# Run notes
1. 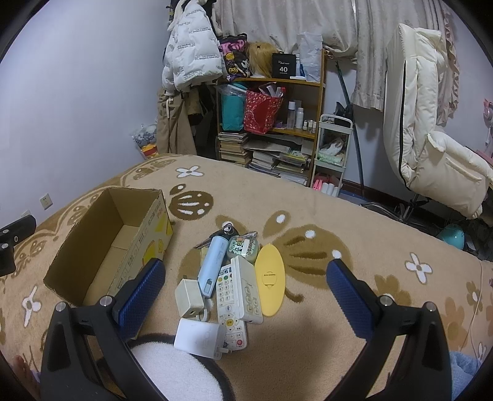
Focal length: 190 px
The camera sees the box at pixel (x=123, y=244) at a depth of thirty-four centimetres.
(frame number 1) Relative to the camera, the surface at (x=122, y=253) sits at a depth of thirty-two centimetres.
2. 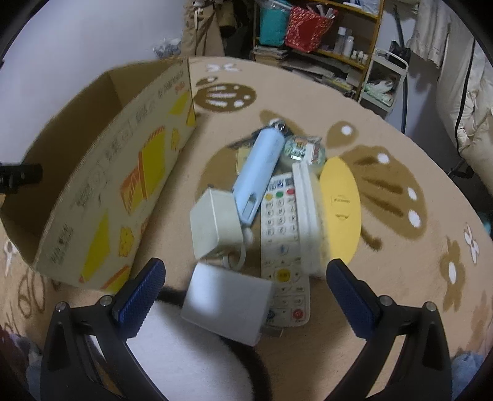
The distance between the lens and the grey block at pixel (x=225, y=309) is twelve centimetres.
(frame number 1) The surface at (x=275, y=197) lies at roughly forty-nine centimetres from the camera.
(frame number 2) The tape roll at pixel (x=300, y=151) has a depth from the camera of twenty centimetres.
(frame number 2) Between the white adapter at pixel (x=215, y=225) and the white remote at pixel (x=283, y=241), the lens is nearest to the white adapter.
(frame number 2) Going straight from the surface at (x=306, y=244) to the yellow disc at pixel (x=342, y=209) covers eight centimetres.
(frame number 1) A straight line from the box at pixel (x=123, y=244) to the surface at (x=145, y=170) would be thirty-eight centimetres long.
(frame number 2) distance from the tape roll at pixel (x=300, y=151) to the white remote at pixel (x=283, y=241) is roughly eleven centimetres
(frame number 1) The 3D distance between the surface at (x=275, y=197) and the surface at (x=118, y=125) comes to one hundred twenty-seven centimetres.
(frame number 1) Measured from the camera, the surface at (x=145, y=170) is sixty-three centimetres away.
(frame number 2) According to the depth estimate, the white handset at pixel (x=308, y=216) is fourteen centimetres from the camera.
